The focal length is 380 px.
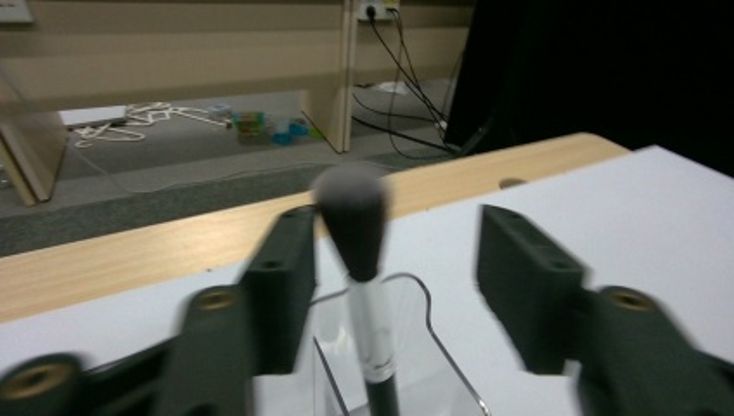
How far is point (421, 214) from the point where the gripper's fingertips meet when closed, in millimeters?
251

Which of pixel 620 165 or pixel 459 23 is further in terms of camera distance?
pixel 459 23

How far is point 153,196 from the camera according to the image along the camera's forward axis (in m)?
1.357

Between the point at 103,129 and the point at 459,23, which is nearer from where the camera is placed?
the point at 459,23

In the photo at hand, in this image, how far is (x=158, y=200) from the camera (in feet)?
4.401

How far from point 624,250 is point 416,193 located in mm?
204

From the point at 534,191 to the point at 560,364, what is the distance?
1.189 ft

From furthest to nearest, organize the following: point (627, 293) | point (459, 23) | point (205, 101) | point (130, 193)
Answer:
point (205, 101) → point (459, 23) → point (130, 193) → point (627, 293)

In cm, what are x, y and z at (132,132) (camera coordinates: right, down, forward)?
(-108.8, -34.8, 173.3)

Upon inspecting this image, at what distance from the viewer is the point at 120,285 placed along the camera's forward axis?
28.3cm

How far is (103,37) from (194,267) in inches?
45.18

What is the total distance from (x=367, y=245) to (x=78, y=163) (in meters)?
1.815

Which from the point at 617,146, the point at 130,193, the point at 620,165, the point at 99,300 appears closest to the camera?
the point at 99,300

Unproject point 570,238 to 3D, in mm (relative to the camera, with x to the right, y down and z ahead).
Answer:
(190, 29, 349)

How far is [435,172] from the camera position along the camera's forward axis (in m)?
0.456

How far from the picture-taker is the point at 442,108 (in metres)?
1.757

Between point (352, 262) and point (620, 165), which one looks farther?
point (620, 165)

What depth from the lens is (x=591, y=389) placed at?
0.065 m

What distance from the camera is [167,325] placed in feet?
0.783

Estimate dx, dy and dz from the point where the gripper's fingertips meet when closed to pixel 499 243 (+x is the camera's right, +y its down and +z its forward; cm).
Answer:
(2.3, 0.1, -2.2)

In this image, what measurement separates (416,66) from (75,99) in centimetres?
124.2

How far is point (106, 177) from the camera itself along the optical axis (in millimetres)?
1424

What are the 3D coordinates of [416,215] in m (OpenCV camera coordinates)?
(0.047, 0.008, 0.356)

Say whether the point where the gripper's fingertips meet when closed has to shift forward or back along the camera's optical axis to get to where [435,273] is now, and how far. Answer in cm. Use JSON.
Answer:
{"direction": "forward", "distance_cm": 18.5}

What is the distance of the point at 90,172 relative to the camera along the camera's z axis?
144.4cm

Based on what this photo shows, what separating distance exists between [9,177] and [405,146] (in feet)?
5.066

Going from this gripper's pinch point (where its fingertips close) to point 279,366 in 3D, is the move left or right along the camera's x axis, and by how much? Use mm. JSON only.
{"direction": "left", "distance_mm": 27}
